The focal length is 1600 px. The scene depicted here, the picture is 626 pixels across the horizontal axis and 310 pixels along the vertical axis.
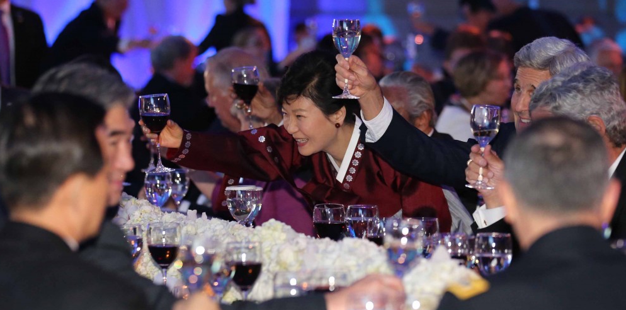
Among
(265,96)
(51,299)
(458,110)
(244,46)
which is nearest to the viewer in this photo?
(51,299)

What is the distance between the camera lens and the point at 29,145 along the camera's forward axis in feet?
9.84

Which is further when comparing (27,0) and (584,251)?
(27,0)

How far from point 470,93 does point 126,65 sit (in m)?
6.40

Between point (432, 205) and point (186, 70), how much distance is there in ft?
19.2

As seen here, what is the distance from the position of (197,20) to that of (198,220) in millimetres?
12445

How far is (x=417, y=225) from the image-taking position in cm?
432

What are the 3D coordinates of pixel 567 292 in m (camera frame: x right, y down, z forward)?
(0.47, 0.25, 2.94)

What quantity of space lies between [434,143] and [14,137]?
10.3 ft

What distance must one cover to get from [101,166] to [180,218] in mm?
2440

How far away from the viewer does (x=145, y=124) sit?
6.05 metres

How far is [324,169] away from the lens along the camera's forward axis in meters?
6.62

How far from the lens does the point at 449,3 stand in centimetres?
1983

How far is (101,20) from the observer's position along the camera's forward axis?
1251cm

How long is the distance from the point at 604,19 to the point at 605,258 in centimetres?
1709

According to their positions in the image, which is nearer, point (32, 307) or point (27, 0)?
point (32, 307)

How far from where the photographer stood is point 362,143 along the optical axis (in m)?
6.47

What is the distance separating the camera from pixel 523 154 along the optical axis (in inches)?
122

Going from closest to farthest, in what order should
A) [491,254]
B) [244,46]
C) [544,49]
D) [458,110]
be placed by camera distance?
[491,254] → [544,49] → [458,110] → [244,46]

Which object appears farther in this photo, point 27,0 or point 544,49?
point 27,0

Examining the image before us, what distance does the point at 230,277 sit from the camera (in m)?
3.87

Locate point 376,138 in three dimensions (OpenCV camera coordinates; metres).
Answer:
(0.23, -0.06, 5.78)

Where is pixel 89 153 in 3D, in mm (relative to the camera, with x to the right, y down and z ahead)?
(-428, -3, 3064)
